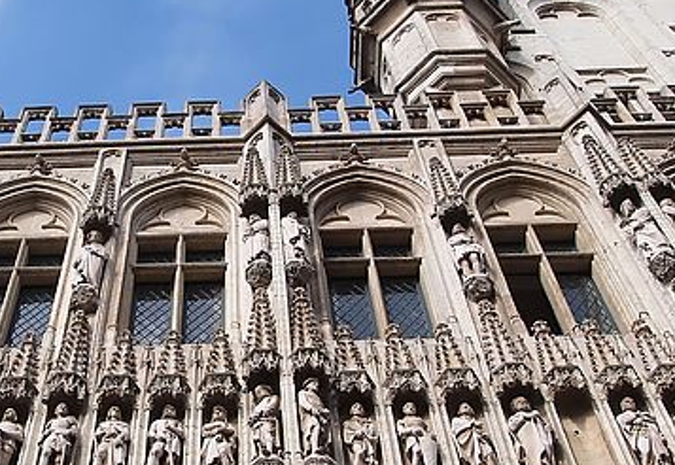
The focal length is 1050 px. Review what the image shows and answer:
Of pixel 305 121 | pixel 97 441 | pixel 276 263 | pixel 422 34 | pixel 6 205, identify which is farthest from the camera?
pixel 422 34

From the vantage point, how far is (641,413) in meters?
11.5

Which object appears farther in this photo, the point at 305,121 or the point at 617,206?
the point at 305,121

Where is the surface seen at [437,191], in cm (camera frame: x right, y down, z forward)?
(148, -60, 1613)

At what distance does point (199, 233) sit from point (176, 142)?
259 cm

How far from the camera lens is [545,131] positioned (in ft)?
60.1

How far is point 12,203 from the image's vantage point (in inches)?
652

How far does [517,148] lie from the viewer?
59.4 feet

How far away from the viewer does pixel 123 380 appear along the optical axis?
11294 mm

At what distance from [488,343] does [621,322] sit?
7.62 feet

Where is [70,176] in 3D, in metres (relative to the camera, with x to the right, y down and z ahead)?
(-4.46, -0.94, 17.18)

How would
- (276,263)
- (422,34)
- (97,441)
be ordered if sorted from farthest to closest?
(422,34)
(276,263)
(97,441)

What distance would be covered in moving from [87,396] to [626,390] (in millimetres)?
5911

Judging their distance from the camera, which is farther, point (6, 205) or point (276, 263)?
point (6, 205)

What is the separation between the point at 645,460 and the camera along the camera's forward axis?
1080cm

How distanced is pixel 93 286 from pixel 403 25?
1438 cm

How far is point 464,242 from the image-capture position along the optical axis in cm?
1467

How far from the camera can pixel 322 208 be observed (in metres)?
16.5

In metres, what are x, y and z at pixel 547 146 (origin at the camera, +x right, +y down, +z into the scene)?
(3.46, -1.42, 18.17)

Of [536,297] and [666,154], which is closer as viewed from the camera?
[536,297]

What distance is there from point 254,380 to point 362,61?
17.8 meters

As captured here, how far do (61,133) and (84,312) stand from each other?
6.92m

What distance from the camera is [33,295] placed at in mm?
14663
